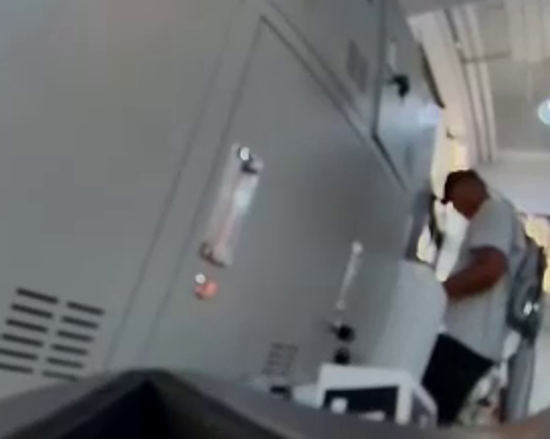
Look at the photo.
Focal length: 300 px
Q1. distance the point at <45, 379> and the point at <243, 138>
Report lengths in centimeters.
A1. Approx. 26.5 cm

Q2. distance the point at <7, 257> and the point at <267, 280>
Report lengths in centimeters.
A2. Approx. 25.9 cm

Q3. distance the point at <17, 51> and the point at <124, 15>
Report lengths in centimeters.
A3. Approx. 8.7 cm

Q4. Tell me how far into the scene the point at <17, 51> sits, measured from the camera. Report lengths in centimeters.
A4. Approx. 12.5 cm

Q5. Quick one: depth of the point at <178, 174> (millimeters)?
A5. Approx. 232 mm

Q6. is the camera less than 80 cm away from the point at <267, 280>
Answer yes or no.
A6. Yes

